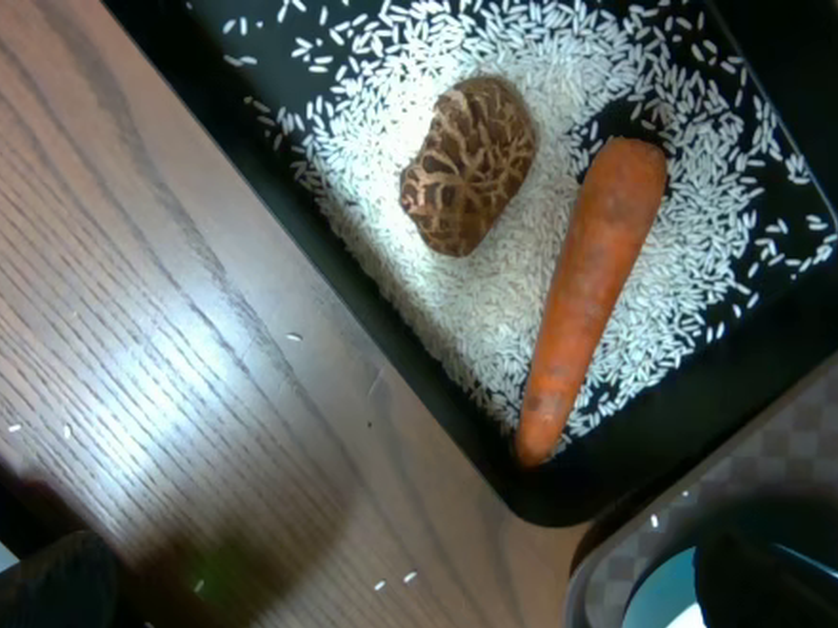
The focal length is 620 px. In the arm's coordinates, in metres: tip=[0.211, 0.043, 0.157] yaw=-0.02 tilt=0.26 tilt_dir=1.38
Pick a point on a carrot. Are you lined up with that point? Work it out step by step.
Carrot: at (627, 174)
Going straight down, the gripper lands at: (387, 354)
Offset right in the picture ≈ 0.083 m
Offset up in the picture ≈ 0.068 m
Picture right, in the arm's axes = (cos(yaw), sin(yaw)) = (cos(-0.02), sin(-0.02)) = (1.000, -0.020)
Picture up, in the arm's axes = (-sin(yaw), cos(yaw)) = (0.020, 1.000)
Move = offset right · picture right + offset up · picture up = 0.083 · (1.000, -0.020) + 0.068 · (0.020, 1.000) = (0.084, 0.066) m
New position = tip + move = (0.211, 0.043) + (0.084, 0.066) = (0.295, 0.109) m
Distance to move = √(0.084² + 0.066²) = 0.107 m
Lined up (within 0.02 m)? 0.107 ≥ 0.02, so no
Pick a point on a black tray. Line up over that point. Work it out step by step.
Black tray: at (619, 465)
Going straight down, the gripper lands at: (387, 354)
Offset right in the picture ≈ 0.094 m
Offset up in the picture ≈ -0.046 m
Picture right, in the arm's axes = (cos(yaw), sin(yaw)) = (cos(-0.02), sin(-0.02)) = (1.000, -0.020)
Picture up, in the arm's axes = (-sin(yaw), cos(yaw)) = (0.020, 1.000)
Move = offset right · picture right + offset up · picture up = 0.094 · (1.000, -0.020) + (-0.046) · (0.020, 1.000) = (0.093, -0.048) m
New position = tip + move = (0.211, 0.043) + (0.093, -0.048) = (0.304, -0.005) m
Distance to move = √(0.093² + (-0.048)²) = 0.105 m
Lined up before the move (within 0.02 m)? 0.105 ≥ 0.02, so no
